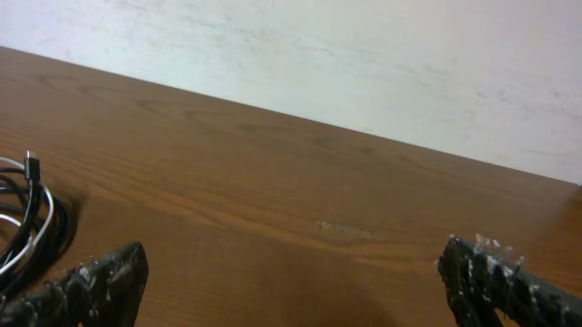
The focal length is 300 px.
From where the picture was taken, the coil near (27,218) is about 237 mm away.
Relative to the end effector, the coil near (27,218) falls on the left.
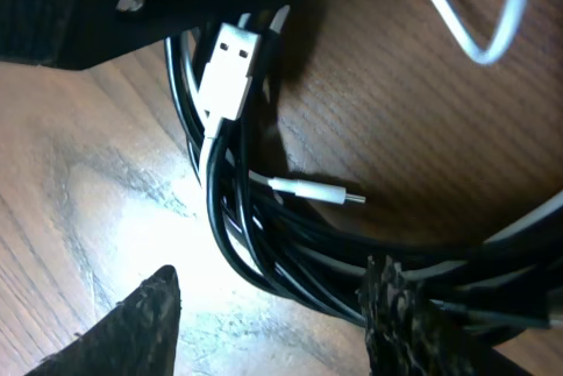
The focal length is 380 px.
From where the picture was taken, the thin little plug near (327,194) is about 133 mm away.
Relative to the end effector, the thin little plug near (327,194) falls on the right.
